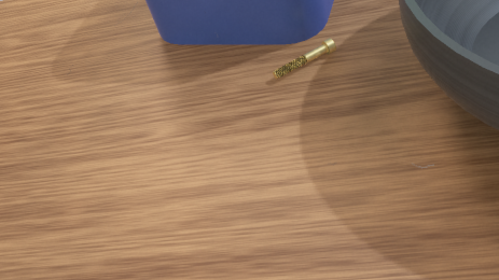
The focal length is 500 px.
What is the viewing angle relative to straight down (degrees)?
44°.
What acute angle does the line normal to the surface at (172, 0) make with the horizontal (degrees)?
0°.
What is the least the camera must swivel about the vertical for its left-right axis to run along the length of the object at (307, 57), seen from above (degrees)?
28°.
